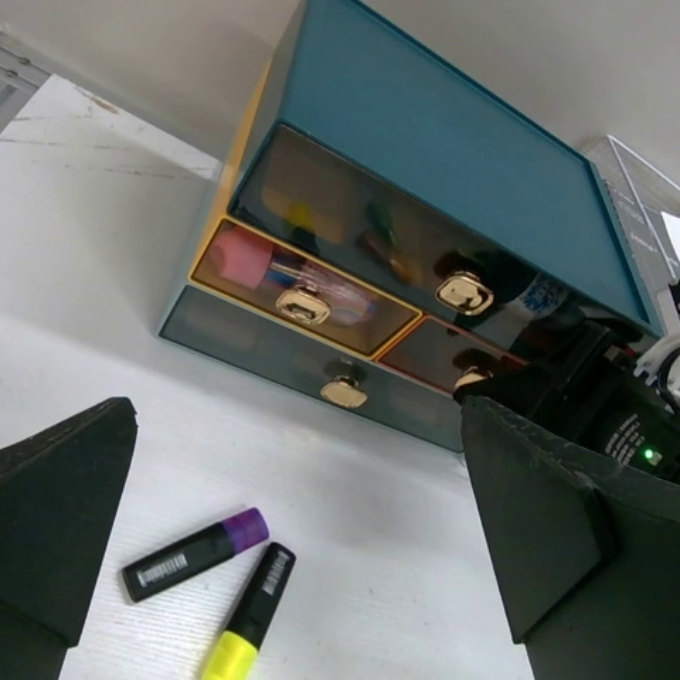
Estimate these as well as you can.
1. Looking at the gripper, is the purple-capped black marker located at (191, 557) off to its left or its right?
left
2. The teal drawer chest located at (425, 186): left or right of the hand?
right
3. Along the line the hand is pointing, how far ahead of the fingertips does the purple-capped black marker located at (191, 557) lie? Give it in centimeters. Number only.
4.4
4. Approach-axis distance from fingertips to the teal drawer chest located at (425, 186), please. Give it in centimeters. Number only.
21.7
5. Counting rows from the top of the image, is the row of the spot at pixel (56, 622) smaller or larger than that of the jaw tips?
larger
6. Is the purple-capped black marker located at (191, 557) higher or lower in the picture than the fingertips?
lower
